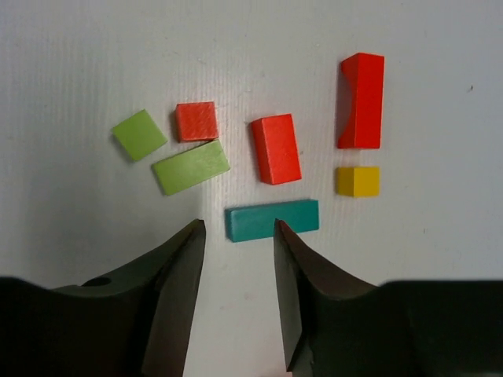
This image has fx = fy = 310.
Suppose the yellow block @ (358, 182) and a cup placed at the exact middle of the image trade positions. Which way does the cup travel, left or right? right
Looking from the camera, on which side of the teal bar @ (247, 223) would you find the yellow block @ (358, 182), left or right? right
